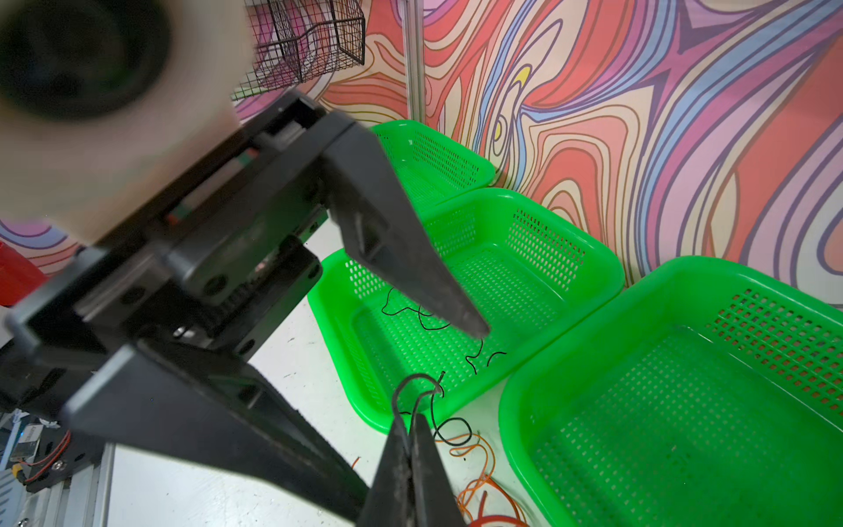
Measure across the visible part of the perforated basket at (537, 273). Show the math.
Physical size ≈ 37.4 cm
Edges: (333, 361), (595, 240)
Size in pixels = √((595 - 333)² + (361 - 240)²) = 289 px
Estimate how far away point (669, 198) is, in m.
0.400
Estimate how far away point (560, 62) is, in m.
0.457
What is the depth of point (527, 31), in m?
0.482
